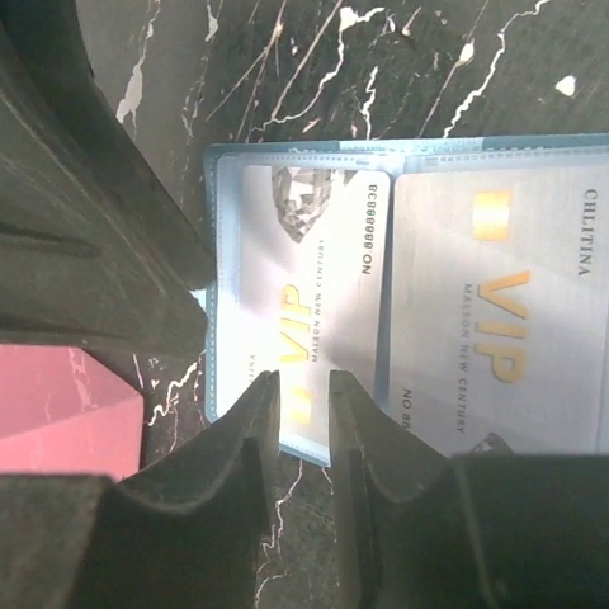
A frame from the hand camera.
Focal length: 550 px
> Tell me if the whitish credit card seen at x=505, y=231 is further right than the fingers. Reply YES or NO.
YES.
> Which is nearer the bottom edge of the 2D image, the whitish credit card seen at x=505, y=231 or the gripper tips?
The gripper tips.
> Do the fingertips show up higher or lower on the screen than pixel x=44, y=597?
Higher.
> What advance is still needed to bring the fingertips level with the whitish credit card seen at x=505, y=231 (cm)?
1.2
